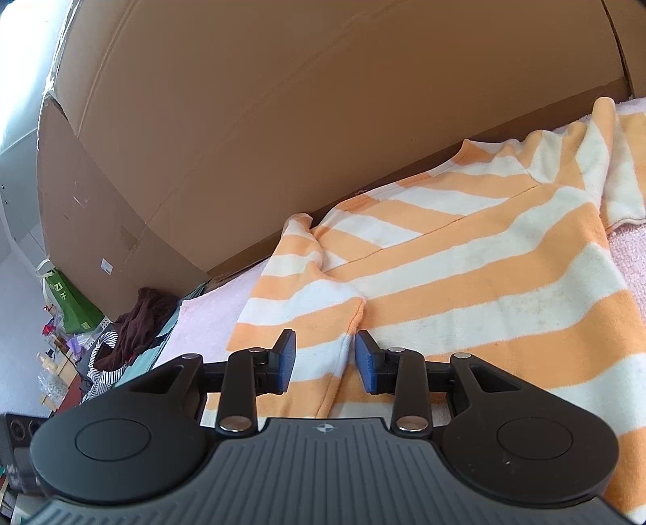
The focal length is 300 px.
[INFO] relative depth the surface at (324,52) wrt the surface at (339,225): -8.1 centimetres
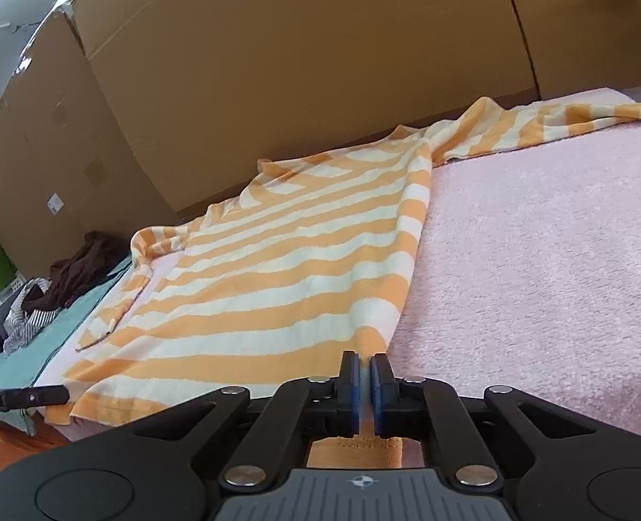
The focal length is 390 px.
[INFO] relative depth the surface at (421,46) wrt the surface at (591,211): 20.1 centimetres
